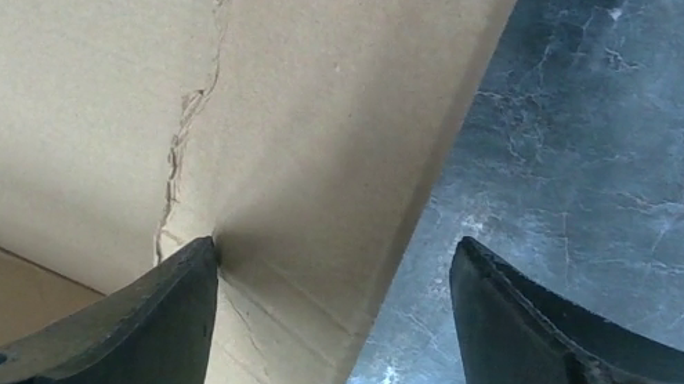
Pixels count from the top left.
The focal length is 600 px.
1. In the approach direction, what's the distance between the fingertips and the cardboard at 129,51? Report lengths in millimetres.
62 millimetres.
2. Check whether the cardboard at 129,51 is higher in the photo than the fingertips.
Yes.
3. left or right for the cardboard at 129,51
I'm going with left.
